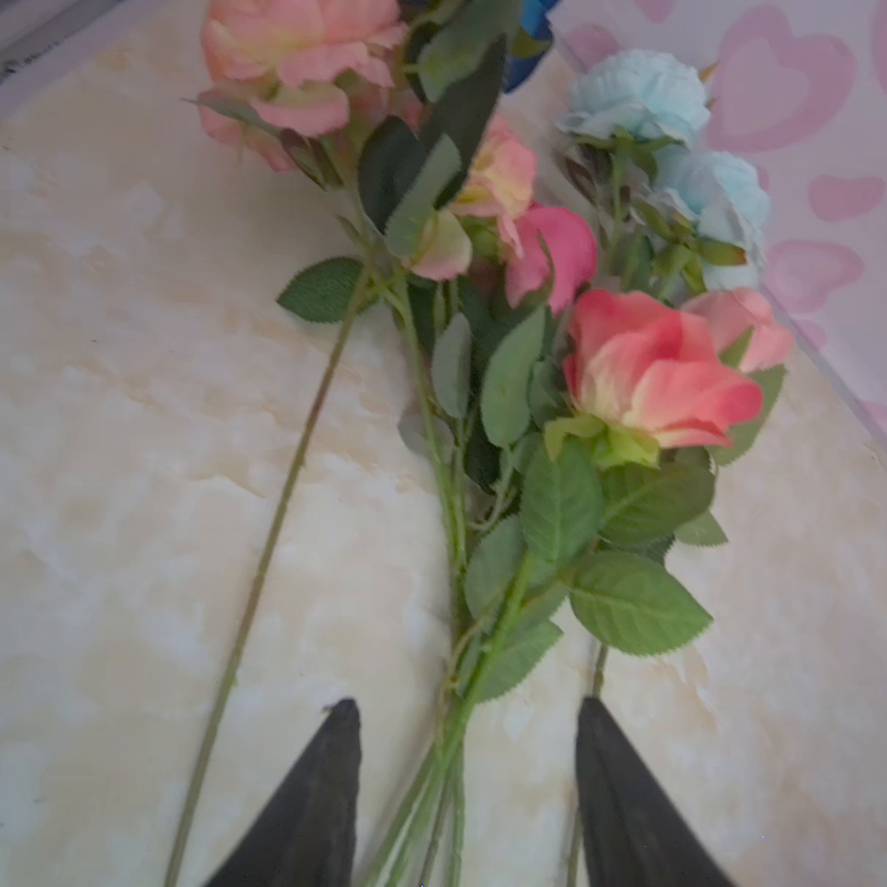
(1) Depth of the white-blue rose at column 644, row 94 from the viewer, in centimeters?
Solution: 23.7 centimeters
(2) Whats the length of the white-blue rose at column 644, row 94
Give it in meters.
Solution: 0.066 meters
